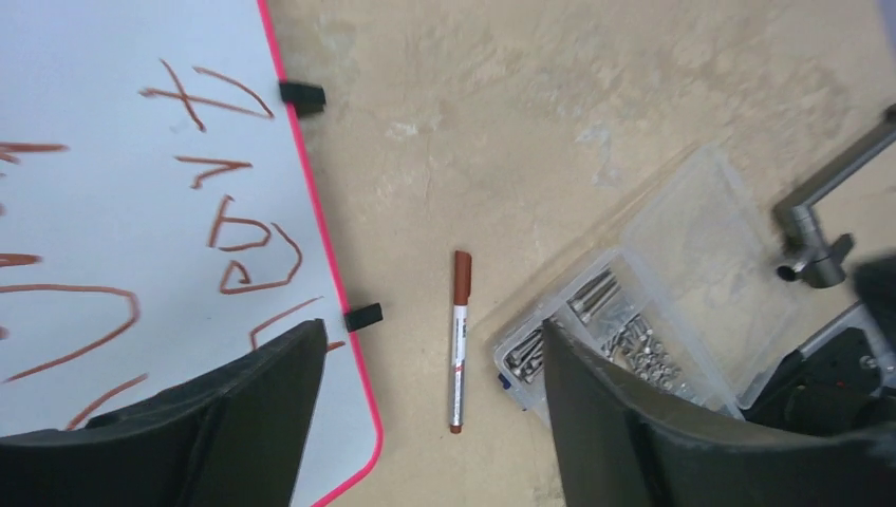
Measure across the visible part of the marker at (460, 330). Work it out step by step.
True size ≈ 14.1 cm
Endpoints: (458, 433), (463, 252)
Size in pixels = √((463 - 458)² + (433 - 252)²) = 181 px
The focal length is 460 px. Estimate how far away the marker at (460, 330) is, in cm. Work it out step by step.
Distance from the camera = focal length · true size / size in pixels = 460 · 14.1 / 181 = 35.8 cm
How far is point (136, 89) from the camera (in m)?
0.23
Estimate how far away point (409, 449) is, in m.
0.35
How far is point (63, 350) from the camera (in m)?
0.20
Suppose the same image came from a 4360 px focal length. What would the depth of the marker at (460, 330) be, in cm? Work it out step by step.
Distance from the camera = focal length · true size / size in pixels = 4360 · 14.1 / 181 = 339.6 cm
